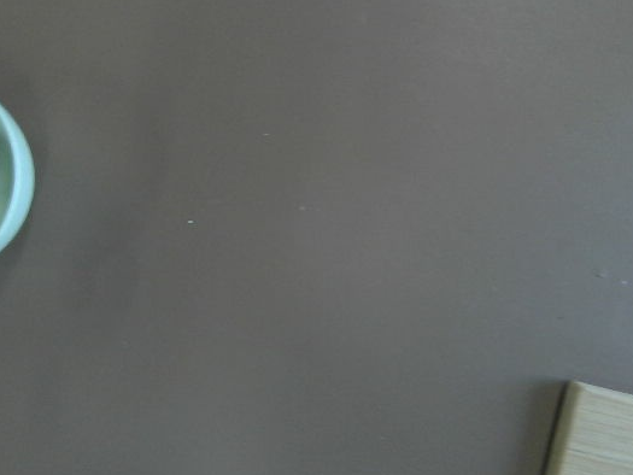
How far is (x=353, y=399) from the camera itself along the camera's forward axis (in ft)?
1.247

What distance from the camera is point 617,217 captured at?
0.374 metres

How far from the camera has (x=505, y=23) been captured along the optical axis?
375mm

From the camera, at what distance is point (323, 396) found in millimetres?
381

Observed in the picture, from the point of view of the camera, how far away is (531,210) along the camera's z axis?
37.6 centimetres

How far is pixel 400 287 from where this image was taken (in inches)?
14.91

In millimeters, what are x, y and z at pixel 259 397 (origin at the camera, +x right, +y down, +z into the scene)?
(-38, 108, 382)

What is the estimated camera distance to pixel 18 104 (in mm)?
384

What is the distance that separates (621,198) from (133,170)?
333 millimetres

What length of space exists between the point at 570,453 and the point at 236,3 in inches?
14.63

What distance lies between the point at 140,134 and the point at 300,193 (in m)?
0.117

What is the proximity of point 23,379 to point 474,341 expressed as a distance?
307mm

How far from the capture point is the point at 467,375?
14.88 inches

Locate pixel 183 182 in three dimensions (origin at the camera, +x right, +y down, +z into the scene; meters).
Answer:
(-0.091, -0.038, 0.382)

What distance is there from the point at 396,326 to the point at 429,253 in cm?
5.4

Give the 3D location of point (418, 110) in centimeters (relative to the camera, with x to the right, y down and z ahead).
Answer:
(7.0, -8.7, 37.7)

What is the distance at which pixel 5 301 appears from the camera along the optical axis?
385 mm

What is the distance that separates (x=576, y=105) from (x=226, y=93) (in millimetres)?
239
